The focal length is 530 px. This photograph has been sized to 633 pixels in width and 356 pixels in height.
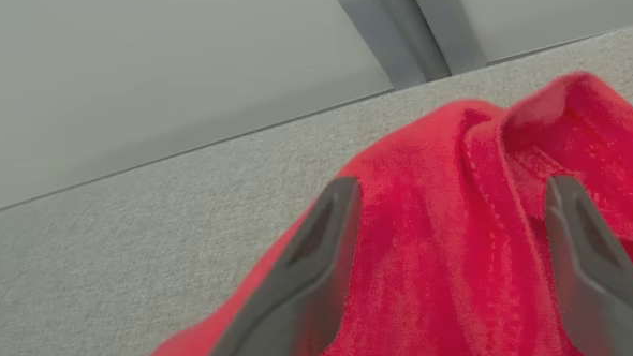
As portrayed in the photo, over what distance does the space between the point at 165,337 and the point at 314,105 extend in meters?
0.48

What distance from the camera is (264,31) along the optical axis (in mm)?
586

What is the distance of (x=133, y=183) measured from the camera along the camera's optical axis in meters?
0.32

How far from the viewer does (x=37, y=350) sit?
0.27 meters

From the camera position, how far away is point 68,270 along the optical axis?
291mm

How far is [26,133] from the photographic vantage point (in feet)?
2.61

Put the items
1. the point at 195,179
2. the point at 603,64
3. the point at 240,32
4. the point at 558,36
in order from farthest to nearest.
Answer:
the point at 240,32 → the point at 558,36 → the point at 195,179 → the point at 603,64

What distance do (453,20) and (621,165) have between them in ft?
1.35

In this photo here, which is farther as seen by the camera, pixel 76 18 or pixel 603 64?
pixel 76 18

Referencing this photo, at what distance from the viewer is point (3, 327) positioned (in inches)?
11.41

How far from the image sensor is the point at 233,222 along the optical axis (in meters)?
0.25

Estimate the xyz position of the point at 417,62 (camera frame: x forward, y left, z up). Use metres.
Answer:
(0.581, -0.111, 0.129)

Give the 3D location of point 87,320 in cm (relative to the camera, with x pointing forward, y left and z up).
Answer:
(25.9, 9.5, -6.0)

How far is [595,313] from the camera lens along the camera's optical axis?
0.07 metres

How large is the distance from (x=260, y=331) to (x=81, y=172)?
2.797ft

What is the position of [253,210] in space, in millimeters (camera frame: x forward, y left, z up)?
(245, 26, -14)

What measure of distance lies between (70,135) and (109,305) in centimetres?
59.3

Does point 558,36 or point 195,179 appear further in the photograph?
point 558,36

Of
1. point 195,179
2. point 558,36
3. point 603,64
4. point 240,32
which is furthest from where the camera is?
point 240,32

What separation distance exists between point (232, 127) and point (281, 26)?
0.20 metres

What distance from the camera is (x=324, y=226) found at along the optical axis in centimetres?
9.6

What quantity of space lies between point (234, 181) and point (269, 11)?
1.106ft

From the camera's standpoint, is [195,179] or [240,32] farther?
[240,32]
